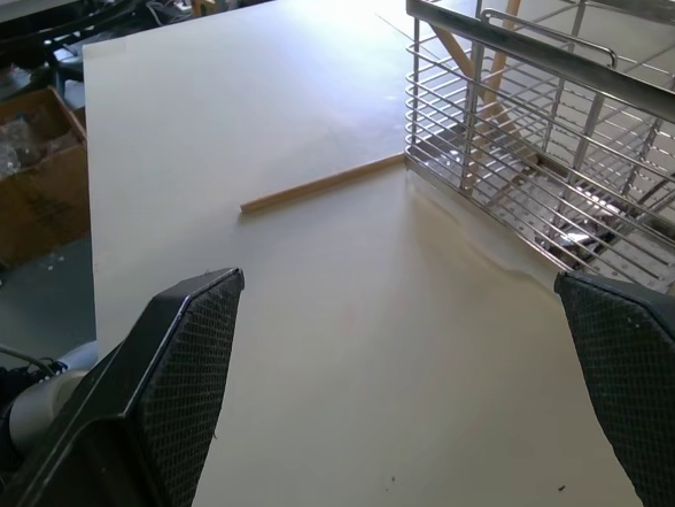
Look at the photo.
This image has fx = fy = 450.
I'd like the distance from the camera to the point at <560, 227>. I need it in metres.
approximately 0.298 metres
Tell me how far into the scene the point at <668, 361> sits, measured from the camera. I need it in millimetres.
approximately 66 millimetres
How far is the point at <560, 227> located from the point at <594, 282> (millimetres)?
approximately 232 millimetres
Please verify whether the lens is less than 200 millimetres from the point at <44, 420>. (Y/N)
N
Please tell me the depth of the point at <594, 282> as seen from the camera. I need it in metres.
approximately 0.088 metres
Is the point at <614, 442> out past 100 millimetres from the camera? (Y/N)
N
